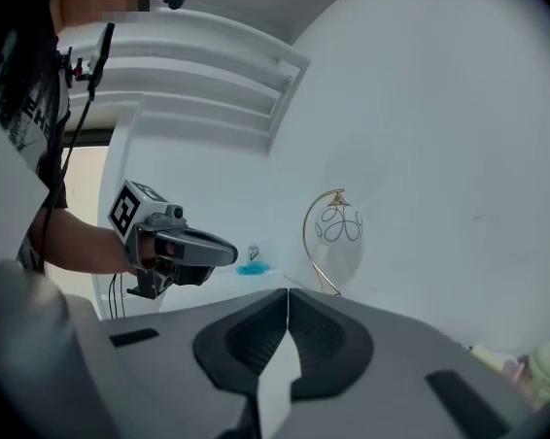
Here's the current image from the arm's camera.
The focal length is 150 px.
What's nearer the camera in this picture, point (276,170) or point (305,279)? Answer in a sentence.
In the comparison between point (276,170) and point (305,279), the closer to the camera is point (305,279).

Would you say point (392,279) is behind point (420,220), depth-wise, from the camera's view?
Yes.

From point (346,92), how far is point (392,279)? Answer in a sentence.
The actual distance between point (346,92) and point (392,279) is close to 688 mm.

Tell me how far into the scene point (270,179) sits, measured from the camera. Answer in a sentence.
The camera is separated from point (270,179) by 957 mm.

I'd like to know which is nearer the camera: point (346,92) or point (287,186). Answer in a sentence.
Of point (346,92) and point (287,186), the camera is closer to point (346,92).

